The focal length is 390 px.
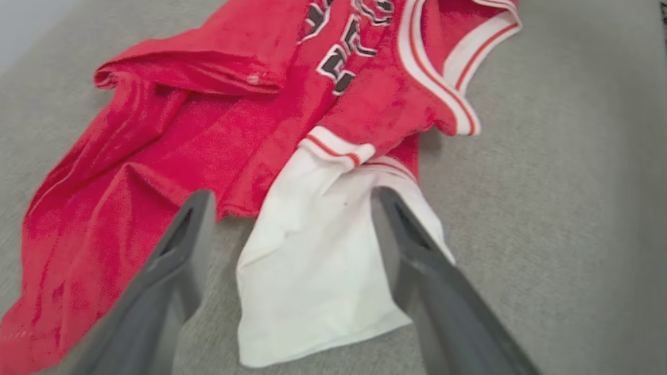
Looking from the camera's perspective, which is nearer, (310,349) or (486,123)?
(310,349)

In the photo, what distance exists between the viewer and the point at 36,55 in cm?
27.7

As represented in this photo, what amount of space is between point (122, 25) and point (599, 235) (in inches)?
14.52

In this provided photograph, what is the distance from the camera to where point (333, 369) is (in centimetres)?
19.5

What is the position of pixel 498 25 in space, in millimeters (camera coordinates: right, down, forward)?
(131, -129, 312)

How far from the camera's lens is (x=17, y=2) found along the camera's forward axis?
1.112ft

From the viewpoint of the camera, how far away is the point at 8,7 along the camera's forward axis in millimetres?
333

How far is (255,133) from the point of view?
24.4 centimetres

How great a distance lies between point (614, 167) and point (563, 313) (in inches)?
4.46

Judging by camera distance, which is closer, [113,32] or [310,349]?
[310,349]

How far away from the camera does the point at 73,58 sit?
0.28 m

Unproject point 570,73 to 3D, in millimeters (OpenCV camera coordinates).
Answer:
(179, -87, 305)

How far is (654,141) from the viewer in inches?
11.56

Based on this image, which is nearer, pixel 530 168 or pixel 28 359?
pixel 28 359

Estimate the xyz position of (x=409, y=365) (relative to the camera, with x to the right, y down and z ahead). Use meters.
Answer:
(0.035, 0.084, 0.201)

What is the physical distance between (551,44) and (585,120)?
0.07 metres

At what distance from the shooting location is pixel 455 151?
25.6 centimetres

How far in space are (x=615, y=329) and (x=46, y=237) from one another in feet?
1.04

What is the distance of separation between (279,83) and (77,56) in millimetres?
170

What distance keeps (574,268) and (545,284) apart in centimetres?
2.3

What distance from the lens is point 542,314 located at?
0.738 ft
